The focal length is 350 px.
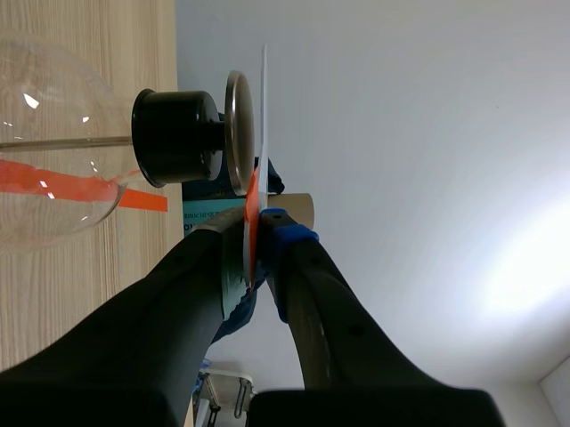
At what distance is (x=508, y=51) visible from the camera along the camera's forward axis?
957 mm

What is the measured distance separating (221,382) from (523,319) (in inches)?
66.84

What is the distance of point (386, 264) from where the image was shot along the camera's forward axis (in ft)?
4.88

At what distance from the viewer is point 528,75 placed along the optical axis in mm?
993

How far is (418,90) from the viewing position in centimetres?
101.5

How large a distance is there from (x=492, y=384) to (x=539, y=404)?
269 millimetres

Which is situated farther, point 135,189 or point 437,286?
point 437,286

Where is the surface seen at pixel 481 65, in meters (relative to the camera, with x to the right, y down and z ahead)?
(0.541, -0.415, 0.977)

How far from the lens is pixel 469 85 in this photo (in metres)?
1.01

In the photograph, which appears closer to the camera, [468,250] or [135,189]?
[135,189]

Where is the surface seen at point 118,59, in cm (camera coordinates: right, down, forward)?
(-17.6, -15.6, 35.2)

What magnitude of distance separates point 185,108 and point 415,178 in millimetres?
1176

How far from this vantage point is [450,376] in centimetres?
220.8

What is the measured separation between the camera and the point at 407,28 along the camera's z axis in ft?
3.03

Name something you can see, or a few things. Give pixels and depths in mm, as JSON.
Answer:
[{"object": "metal plate", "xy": [238, 124], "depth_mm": 129}, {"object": "black stopper", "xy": [174, 135], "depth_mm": 122}]

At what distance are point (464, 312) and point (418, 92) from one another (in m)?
1.21

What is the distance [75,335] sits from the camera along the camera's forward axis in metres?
0.06

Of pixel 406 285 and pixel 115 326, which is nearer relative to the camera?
pixel 115 326
